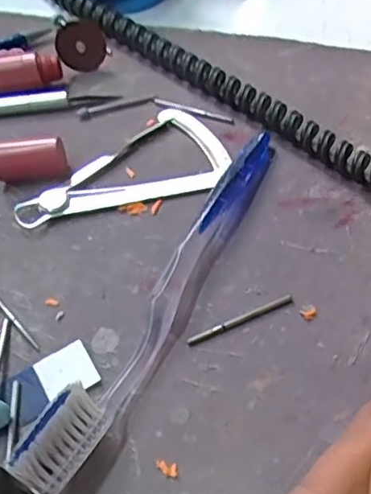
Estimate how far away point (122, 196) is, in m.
0.285
